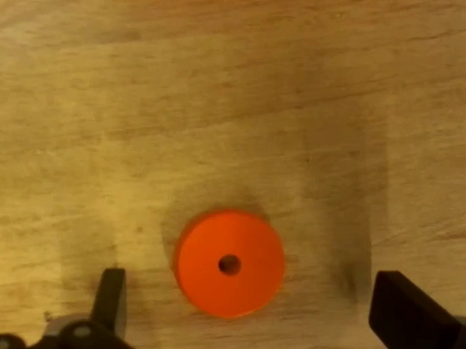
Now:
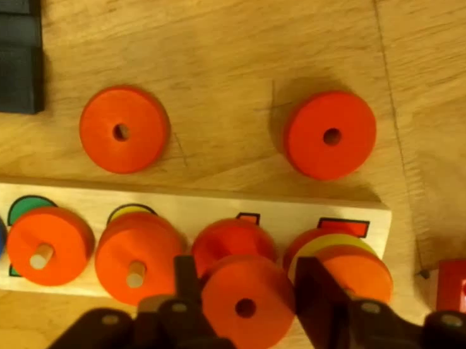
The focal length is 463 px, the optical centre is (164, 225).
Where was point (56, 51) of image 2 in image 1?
out of view
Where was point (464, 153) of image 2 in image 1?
out of view
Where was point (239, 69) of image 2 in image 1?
out of view
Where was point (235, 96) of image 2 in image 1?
out of view
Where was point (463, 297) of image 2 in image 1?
out of view
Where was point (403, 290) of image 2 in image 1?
out of view
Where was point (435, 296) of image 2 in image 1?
out of view
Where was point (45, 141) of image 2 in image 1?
out of view
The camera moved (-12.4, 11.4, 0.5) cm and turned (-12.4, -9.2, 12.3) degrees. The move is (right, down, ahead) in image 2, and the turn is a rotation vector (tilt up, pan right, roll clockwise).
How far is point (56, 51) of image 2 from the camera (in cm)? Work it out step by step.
In image 1: out of view, so can't triangulate
Estimated depth ≈ 19.4 cm
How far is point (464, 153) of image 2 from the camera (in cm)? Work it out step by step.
In image 1: out of view, so can't triangulate
Estimated depth ≈ 19.9 cm
